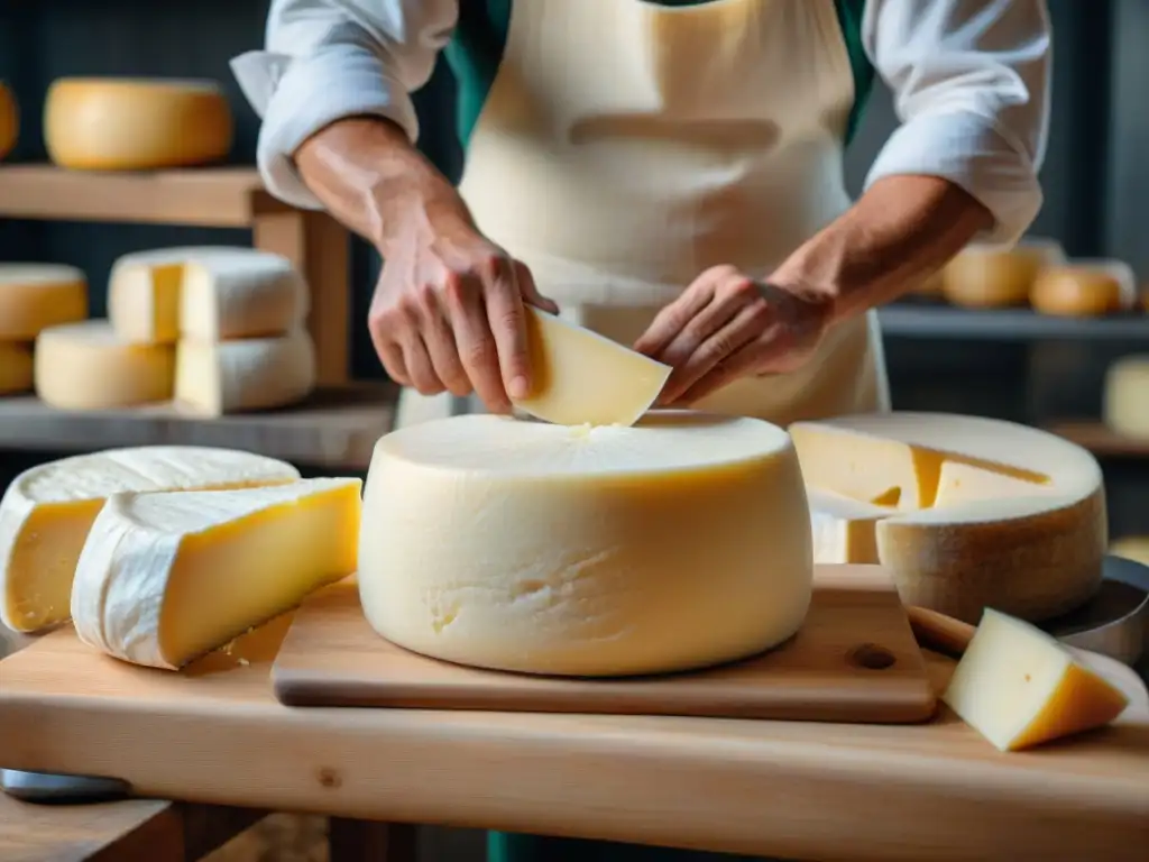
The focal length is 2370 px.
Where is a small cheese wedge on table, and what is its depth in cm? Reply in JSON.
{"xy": [209, 566], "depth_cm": 147.0}
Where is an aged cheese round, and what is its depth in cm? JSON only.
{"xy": [586, 542], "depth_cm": 139.5}
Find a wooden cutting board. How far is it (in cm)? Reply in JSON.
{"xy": [769, 685], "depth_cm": 139.5}
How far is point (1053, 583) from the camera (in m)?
1.642
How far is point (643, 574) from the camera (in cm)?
140.1
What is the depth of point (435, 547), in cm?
143.1
